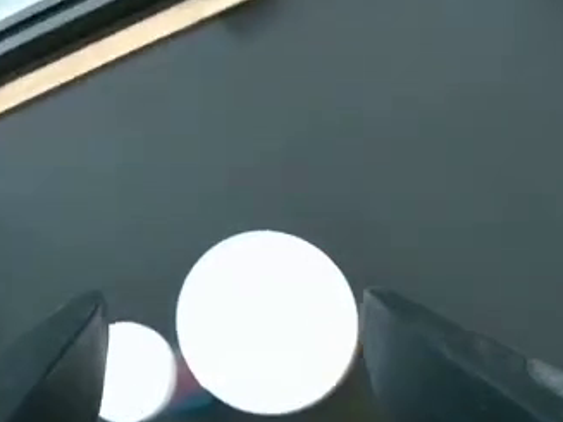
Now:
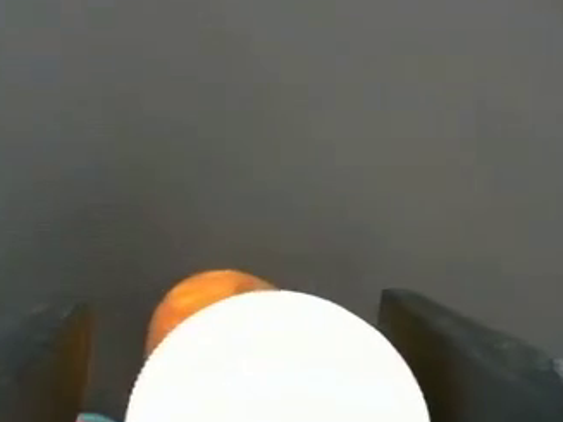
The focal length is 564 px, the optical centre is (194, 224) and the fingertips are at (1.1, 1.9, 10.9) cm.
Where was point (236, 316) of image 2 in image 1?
[235, 250]
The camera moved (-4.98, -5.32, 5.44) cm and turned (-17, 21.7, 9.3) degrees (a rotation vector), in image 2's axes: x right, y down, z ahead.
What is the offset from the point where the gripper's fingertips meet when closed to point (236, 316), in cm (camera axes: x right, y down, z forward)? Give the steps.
Match in image 1: (235, 250)
Lens distortion: small
Without the rotation = (235, 250) rotated by (17, -21.7, -9.3) degrees = (2, 86)
Parallax in x = 2 - 236 = -234 px
Pixels from centre = 2 - 194 = -192 px
Depth = (focal length · move right - pixels from centre · move ahead) / parallax = (564 · (-4.98) - (-192) · 5.44) / (-234) = (-2808.72 - (-1044.48)) / (-234) = -1764.24 / (-234) = 7.5 cm
Right of the camera = (x - centre x) · depth / focal length = (236 - 194) · 7.5 / 564 = 0.6 cm
Down from the camera = (y - centre y) · depth / focal length = (316 - 224) · 7.5 / 564 = 1.2 cm
From the fingertips = (right, down, depth) - fingertips = (0.6, 1.2, 7.5) - (1.1, 1.9, 10.9) = (-0.5, -0.7, -3.4) cm
Would the fingertips close on that exact spot? maybe
